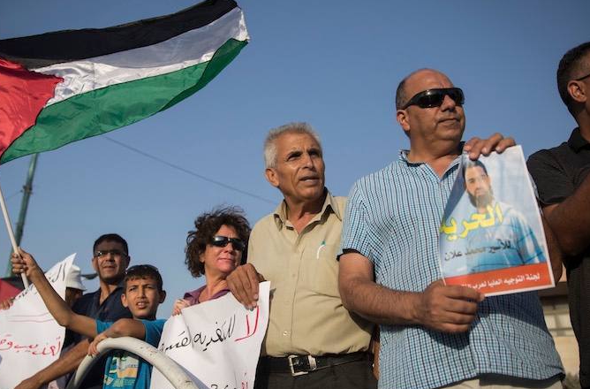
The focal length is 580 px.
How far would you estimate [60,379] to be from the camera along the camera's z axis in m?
5.16

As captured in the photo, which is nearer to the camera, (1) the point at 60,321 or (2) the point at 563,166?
(2) the point at 563,166

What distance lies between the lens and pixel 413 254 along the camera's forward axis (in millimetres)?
2407

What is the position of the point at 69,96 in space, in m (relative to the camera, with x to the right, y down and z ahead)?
(-1.92, -0.83, 5.00)

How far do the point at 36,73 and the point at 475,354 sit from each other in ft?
14.4

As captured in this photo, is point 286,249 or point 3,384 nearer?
point 286,249

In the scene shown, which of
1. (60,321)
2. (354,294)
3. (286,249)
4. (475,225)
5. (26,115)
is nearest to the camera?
(475,225)

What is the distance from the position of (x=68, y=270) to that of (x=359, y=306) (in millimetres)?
3474

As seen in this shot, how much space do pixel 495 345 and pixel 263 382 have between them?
1.23 metres

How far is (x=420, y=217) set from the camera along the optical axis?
2.45 metres

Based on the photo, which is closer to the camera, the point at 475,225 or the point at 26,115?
the point at 475,225

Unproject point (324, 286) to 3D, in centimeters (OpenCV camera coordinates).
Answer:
(15, 45, 284)

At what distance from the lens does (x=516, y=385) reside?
215 cm

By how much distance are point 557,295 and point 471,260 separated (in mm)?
11064

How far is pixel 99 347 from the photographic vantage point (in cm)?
321

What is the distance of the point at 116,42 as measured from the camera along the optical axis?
5290 millimetres

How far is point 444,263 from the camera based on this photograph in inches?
79.4

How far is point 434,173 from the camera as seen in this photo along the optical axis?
2.61m

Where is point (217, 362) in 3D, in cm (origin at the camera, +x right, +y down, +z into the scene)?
(-38, 82, 286)

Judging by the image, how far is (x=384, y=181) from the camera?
8.81 ft

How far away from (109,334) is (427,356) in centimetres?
186

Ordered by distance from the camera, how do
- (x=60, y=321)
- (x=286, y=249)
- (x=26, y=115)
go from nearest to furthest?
(x=286, y=249), (x=60, y=321), (x=26, y=115)

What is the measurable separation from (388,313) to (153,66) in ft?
12.1
